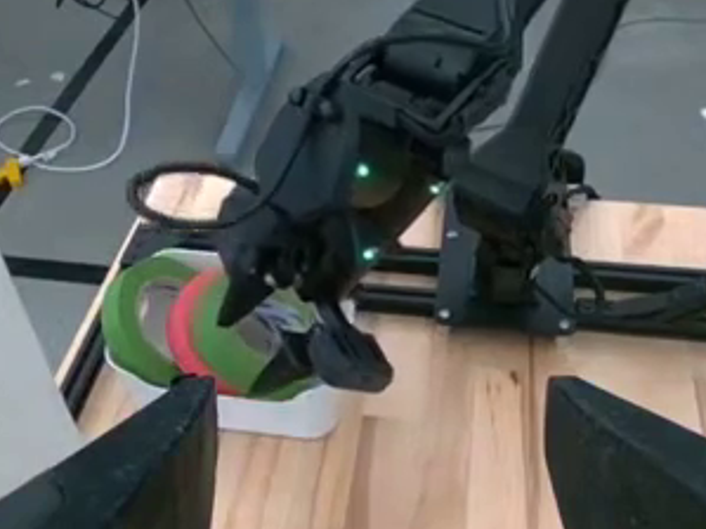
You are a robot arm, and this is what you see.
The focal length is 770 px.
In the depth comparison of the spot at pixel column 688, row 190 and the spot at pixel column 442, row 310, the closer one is the spot at pixel column 442, row 310.
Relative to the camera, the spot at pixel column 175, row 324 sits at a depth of 24.6 in.
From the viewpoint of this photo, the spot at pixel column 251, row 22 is 95.4 in away.
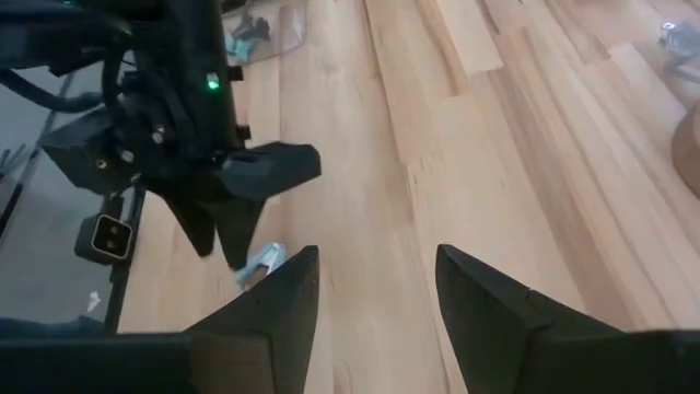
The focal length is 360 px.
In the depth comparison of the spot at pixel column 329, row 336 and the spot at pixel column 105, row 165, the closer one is the spot at pixel column 105, row 165.
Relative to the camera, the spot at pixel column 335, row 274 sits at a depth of 13.3 in.
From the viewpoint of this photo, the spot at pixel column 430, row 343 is 11.3 in away.
